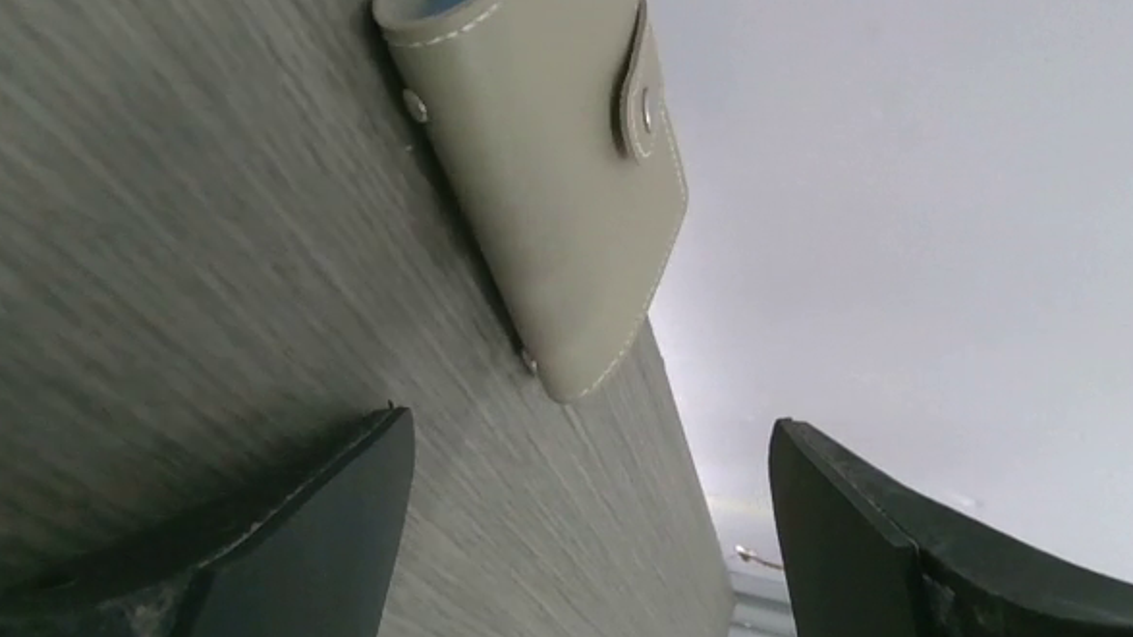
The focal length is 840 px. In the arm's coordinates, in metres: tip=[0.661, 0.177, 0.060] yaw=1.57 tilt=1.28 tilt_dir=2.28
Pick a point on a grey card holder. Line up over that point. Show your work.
Grey card holder: at (512, 18)
Spot straight below the gripper: (417, 404)
Offset right in the picture ~ -0.004 m
Offset up in the picture ~ 0.069 m
Picture right, in the arm's axes = (cos(yaw), sin(yaw)) = (cos(1.57), sin(1.57)) = (0.001, 1.000)
Picture up, in the arm's axes = (-sin(yaw), cos(yaw)) = (-1.000, 0.001)
Move = offset right * picture right + offset up * picture up = -0.004 * (0.001, 1.000) + 0.069 * (-1.000, 0.001) = (-0.069, -0.004) m
Target = tip + move = (0.661, 0.177) + (-0.069, -0.004) = (0.592, 0.173) m
Distance to move = sqrt((-0.069)**2 + (-0.004)**2) = 0.069 m
Lined up to begin with (within 0.02 m)? 0.069 >= 0.02, so no
